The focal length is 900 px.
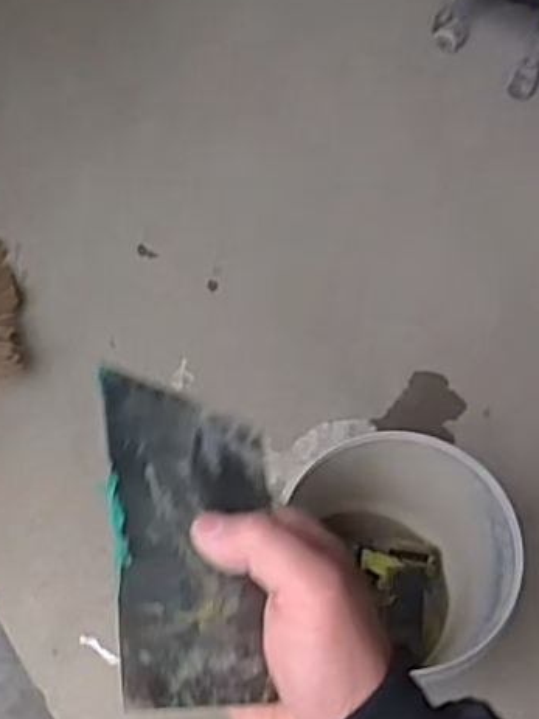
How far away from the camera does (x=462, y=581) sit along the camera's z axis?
50.82 inches

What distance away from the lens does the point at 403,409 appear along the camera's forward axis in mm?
1537

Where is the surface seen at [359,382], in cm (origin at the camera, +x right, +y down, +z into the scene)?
(14.8, 4.7, 155.0)

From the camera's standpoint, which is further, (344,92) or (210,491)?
(344,92)

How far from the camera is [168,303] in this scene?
164.0cm

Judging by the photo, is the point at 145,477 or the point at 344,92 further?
the point at 344,92

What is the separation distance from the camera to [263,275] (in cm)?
161.0

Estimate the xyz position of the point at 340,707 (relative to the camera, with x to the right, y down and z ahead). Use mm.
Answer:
(25, 118, 292)

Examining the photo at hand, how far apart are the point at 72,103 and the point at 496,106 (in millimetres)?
790

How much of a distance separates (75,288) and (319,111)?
1.802ft

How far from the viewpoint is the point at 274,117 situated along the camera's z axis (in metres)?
1.78

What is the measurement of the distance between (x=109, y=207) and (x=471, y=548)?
35.73 inches

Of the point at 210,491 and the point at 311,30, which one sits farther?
the point at 311,30

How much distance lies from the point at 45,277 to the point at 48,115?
0.32 metres

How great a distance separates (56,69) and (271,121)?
42.3 centimetres

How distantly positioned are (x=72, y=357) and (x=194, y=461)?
1.27 metres

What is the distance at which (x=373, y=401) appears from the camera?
1538 millimetres

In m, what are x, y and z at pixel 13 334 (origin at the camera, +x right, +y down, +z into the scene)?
(-0.425, -0.037, 1.488)

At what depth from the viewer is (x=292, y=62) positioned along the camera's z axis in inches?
73.54

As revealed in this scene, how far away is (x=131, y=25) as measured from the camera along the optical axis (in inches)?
74.64

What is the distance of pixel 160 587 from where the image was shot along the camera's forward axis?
0.30m
